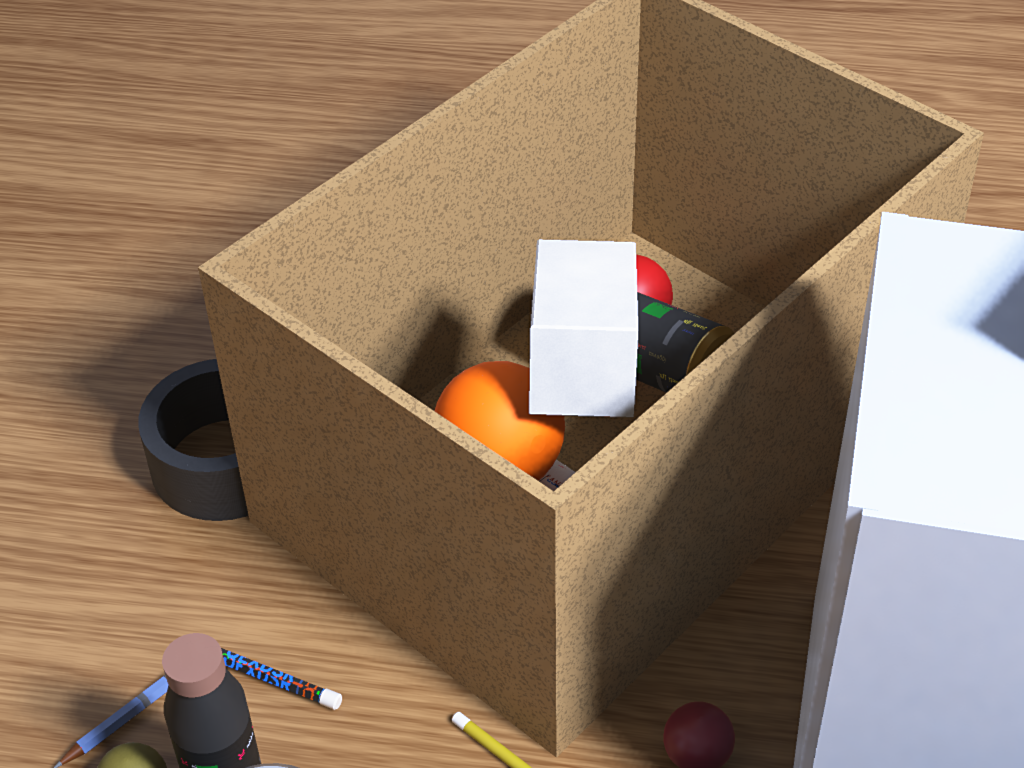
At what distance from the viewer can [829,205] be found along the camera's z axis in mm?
1129

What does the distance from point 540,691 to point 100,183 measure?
2.003 ft

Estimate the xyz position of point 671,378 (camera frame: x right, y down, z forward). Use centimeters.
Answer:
(9.9, -0.3, 108.4)

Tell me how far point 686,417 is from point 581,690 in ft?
0.58

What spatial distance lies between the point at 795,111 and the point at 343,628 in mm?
430

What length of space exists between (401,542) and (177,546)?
19.8 cm

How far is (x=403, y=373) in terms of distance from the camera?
114.6 centimetres

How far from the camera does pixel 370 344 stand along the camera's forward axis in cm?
110.0

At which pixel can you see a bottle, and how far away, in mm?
(206, 707), 880 mm

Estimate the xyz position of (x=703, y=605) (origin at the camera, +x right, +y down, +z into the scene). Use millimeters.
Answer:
(115, 133, 1048)

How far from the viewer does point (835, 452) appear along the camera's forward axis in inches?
43.11

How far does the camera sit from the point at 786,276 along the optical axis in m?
1.20

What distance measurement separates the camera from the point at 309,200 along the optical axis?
98.8 cm

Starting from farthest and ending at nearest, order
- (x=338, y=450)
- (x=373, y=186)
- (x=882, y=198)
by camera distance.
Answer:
(x=882, y=198), (x=373, y=186), (x=338, y=450)

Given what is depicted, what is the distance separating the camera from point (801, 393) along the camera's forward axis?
39.34 inches

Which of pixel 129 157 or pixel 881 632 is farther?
pixel 129 157

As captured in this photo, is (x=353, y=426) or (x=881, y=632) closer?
(x=881, y=632)

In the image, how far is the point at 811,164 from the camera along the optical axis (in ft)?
3.67
